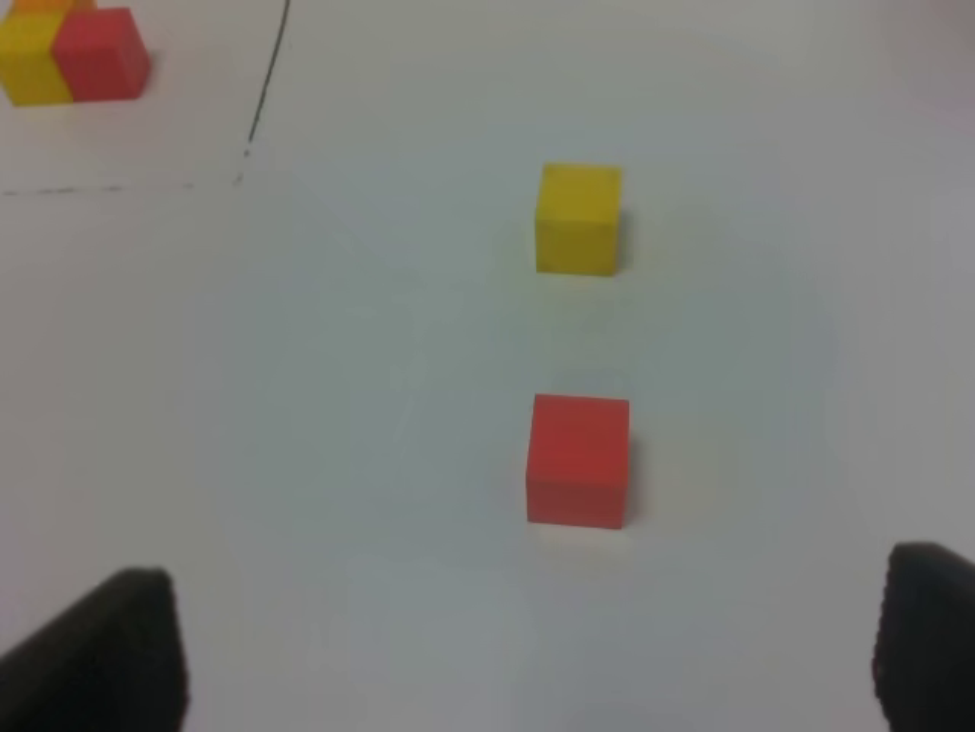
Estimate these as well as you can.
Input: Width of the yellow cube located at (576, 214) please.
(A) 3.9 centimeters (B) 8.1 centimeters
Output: (A) 3.9 centimeters
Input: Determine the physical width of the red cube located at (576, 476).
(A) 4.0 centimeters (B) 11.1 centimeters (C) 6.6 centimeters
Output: (A) 4.0 centimeters
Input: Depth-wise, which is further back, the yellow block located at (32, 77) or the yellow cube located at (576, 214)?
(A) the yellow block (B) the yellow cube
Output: (A) the yellow block
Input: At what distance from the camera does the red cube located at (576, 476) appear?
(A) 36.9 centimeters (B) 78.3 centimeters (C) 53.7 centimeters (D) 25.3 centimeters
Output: (A) 36.9 centimeters
